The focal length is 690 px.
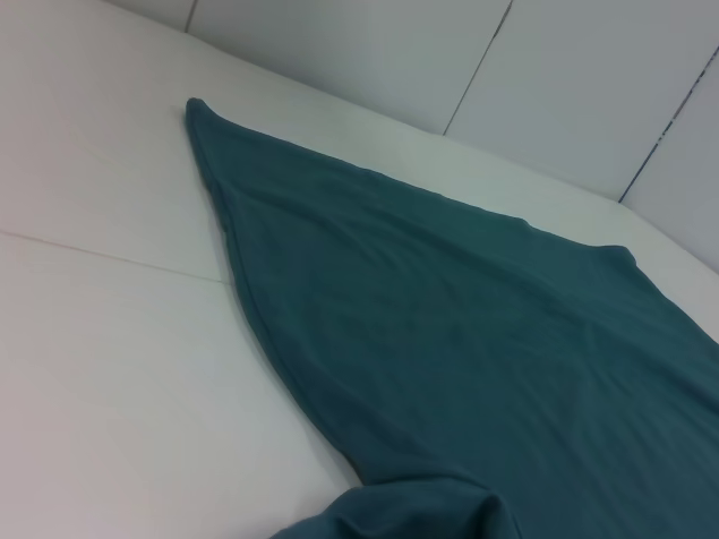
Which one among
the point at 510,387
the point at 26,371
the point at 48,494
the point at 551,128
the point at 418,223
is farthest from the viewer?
the point at 551,128

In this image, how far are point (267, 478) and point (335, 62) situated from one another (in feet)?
2.502

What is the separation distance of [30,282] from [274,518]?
0.150 m

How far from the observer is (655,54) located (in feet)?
3.524

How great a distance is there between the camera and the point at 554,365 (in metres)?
0.463

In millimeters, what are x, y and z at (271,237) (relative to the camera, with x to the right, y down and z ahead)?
(-57, -21, 441)

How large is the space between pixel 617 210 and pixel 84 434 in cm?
103.8

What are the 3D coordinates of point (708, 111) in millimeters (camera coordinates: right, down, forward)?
(545, -248, 1097)

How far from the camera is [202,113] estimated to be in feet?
1.891

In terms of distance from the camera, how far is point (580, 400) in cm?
43.3

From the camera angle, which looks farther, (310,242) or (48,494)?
(310,242)

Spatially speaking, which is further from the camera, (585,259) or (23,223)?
(585,259)

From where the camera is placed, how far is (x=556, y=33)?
100.7 cm

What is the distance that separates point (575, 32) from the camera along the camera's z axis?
1016 millimetres

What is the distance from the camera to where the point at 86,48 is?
631mm

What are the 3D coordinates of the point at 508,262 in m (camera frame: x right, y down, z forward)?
(0.131, -0.006, 0.609)

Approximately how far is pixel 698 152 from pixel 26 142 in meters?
1.009

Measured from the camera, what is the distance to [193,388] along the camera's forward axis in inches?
11.19

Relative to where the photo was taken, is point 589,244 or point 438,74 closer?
point 589,244

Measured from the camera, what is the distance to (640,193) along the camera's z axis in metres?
1.179

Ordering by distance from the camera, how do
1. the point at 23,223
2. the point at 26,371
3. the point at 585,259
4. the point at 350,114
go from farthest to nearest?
the point at 350,114
the point at 585,259
the point at 23,223
the point at 26,371

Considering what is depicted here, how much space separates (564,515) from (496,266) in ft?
0.958

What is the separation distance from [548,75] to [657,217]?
0.308 m
